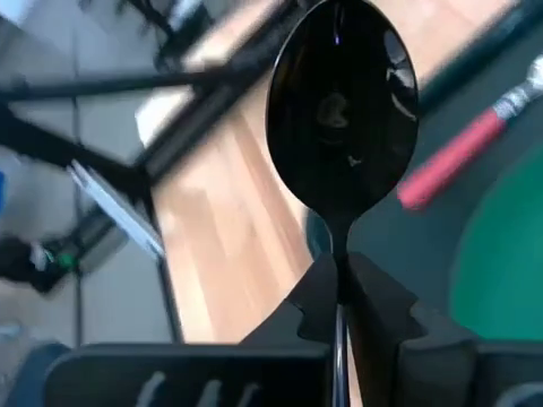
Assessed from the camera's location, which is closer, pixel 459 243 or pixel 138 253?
pixel 459 243

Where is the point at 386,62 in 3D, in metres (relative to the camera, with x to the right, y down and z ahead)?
(0.031, -0.038, 0.096)

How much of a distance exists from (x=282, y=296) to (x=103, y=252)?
1.168 ft

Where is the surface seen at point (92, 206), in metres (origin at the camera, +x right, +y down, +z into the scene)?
(-0.289, 0.005, 0.617)

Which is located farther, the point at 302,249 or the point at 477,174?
the point at 302,249

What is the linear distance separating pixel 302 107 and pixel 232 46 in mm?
472

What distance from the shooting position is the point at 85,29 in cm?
374.1

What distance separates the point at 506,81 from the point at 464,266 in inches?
6.19

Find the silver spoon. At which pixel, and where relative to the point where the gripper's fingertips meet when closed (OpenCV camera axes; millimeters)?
(343,107), offset (1, -45, -8)

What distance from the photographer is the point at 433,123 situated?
30.1cm

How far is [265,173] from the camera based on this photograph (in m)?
0.413

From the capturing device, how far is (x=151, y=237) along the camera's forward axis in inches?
19.54

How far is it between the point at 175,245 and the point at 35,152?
0.634 feet

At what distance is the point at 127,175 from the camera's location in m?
0.528

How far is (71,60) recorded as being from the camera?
3623mm

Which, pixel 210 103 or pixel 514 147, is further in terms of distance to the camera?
pixel 210 103

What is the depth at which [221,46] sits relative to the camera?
549mm

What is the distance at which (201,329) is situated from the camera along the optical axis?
398 millimetres
